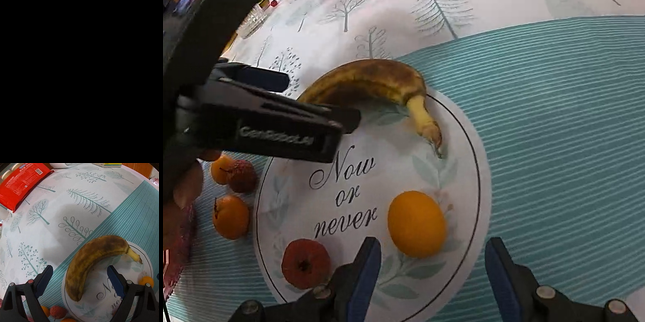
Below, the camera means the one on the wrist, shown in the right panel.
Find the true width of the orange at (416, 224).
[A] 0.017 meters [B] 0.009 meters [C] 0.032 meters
[C]

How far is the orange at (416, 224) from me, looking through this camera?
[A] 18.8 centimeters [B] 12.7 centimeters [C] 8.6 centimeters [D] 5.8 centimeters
[B]

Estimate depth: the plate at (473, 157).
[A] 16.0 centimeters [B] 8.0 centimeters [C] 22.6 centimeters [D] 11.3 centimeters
[A]

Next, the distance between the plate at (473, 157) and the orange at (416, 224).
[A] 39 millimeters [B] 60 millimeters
[B]

